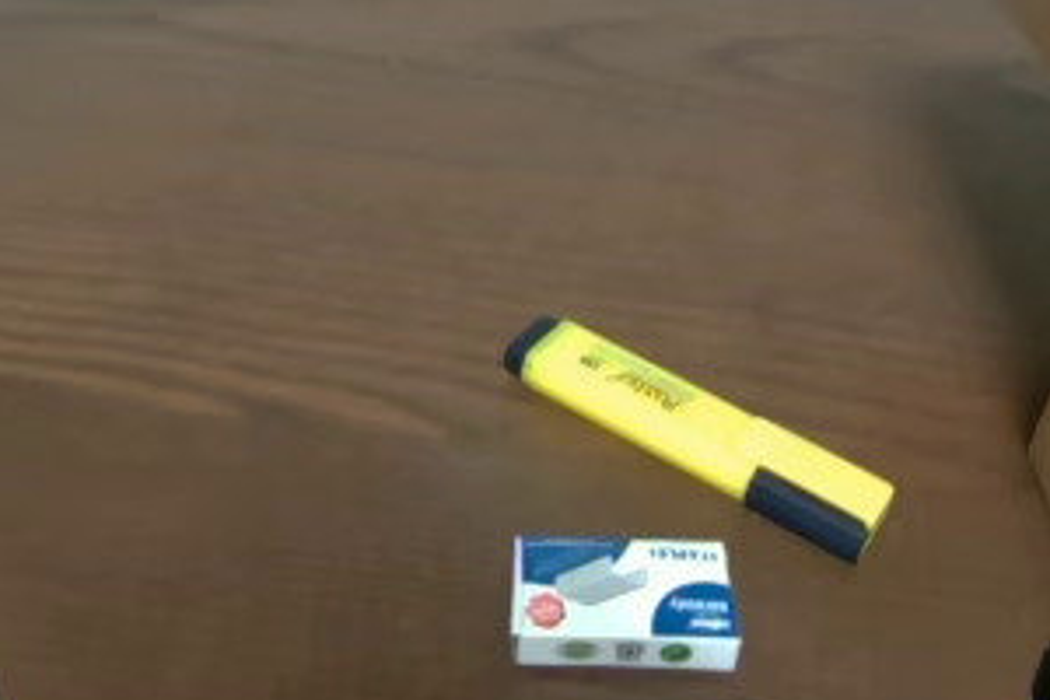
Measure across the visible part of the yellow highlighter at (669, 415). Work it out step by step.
True size ≈ 11.3 cm
Edges: (523, 336), (877, 527)
Size in the image = √((877 − 523)² + (527 − 336)²) = 402 px
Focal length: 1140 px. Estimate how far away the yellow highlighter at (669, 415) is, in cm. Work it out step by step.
Distance = focal length × true size ÷ size in the image = 1140 × 11.3 ÷ 402 = 32.0 cm
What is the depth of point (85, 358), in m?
0.351
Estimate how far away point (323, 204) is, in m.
0.420
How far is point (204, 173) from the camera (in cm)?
43.5
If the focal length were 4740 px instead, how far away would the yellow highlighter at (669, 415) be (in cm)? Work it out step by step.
Distance = focal length × true size ÷ size in the image = 4740 × 11.3 ÷ 402 = 133.2 cm
